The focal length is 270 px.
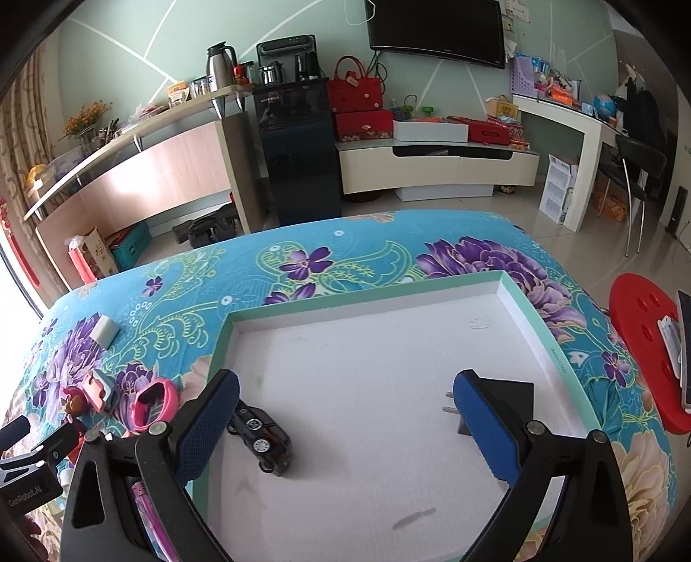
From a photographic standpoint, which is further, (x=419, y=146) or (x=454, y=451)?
(x=419, y=146)

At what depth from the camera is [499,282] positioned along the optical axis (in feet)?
0.821

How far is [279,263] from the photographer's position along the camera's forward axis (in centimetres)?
33.1

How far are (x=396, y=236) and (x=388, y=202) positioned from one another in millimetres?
1156

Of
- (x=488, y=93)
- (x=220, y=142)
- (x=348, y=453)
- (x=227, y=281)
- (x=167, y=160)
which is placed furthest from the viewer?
(x=488, y=93)

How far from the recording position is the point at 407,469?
151 millimetres

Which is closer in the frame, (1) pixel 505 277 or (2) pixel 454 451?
(2) pixel 454 451

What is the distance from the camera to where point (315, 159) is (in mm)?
1079

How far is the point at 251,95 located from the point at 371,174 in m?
0.767

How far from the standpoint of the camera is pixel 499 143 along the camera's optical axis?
1202 mm

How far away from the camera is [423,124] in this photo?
3.550 ft

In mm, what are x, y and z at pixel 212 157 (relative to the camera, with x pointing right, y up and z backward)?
(-679, 718, -1102)

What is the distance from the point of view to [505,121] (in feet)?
3.938

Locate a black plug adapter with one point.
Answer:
(514, 398)

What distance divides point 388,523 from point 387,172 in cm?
132.8

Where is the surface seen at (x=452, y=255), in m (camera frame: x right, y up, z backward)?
(0.135, 0.052, -0.307)

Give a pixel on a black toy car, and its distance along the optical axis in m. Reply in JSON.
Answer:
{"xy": [263, 437], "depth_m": 0.151}

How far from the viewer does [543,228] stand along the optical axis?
1.165 metres

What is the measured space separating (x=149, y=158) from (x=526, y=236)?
1.617 meters
